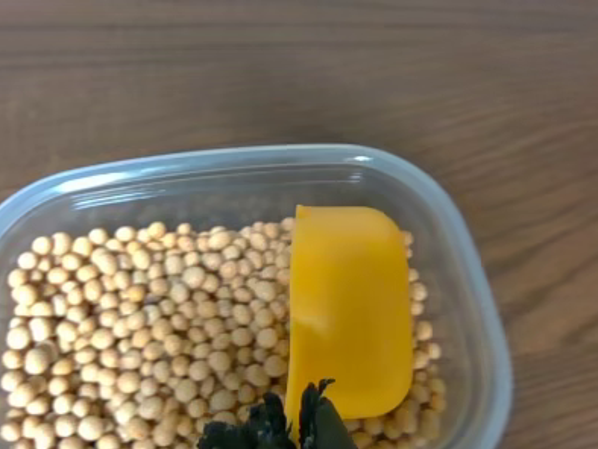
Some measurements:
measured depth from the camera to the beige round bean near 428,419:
16cm
